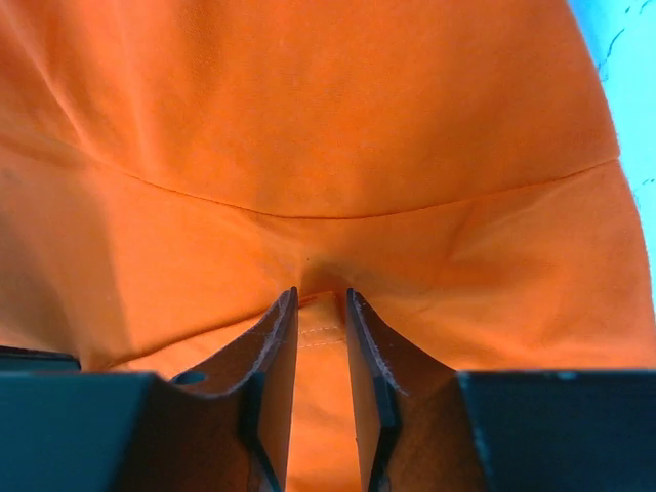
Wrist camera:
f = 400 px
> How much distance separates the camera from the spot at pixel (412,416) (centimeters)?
Roughly 4.7 cm from the viewpoint.
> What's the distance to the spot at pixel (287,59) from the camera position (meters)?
It's roughly 0.121 m from the lens.
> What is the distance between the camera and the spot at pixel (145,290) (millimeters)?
176 mm or so.
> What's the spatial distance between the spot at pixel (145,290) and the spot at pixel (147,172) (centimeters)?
5.6 cm
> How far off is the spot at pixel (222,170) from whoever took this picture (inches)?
It's about 5.6 in away.
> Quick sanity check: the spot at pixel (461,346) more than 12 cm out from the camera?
Yes
